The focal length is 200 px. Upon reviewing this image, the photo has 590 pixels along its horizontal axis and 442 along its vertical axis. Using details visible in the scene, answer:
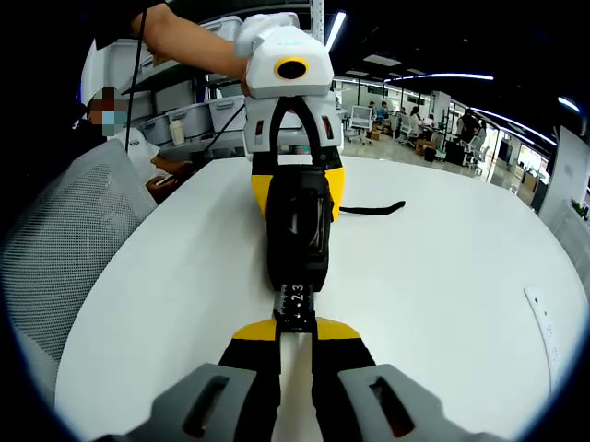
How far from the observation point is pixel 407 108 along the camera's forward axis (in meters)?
4.435

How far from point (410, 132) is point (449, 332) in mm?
5223

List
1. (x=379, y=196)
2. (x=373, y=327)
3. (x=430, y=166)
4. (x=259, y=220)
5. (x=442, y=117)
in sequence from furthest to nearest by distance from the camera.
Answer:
(x=442, y=117), (x=430, y=166), (x=379, y=196), (x=259, y=220), (x=373, y=327)

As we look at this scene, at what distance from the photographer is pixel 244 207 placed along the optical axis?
27.0 centimetres

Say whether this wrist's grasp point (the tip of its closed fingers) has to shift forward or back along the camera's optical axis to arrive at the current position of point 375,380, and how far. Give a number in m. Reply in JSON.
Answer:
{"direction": "back", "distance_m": 0.079}

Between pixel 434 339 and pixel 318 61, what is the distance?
0.249 metres

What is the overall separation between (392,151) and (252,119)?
4188 millimetres

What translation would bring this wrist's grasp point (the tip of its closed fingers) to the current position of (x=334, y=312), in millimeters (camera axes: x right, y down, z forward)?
(24, 5, 16)

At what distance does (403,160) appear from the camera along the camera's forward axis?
302.8 cm

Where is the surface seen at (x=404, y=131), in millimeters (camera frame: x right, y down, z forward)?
(2700, -2460, 4004)

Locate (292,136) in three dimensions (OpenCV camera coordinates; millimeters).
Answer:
(-27, -443, 879)

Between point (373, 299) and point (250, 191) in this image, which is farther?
point (250, 191)

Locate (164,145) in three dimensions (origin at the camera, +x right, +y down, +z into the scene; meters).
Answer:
(-0.924, -0.564, 1.029)

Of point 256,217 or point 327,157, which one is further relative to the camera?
point 256,217

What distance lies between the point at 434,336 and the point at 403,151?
14.761 ft

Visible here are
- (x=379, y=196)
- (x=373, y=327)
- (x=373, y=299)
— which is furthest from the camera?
(x=379, y=196)

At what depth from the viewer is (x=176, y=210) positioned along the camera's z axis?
0.891 ft

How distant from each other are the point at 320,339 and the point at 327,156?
0.152 metres

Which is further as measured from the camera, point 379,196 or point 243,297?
point 379,196

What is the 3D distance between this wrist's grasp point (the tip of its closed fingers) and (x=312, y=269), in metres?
0.034

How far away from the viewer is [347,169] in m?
0.394

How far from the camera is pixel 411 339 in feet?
0.376

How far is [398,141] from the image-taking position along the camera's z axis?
427.3 centimetres

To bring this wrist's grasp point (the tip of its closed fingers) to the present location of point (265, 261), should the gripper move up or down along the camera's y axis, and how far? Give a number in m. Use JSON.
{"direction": "up", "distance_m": 0.029}

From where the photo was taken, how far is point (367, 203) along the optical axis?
0.907ft

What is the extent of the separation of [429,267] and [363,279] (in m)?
0.081

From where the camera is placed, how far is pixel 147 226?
0.778 ft
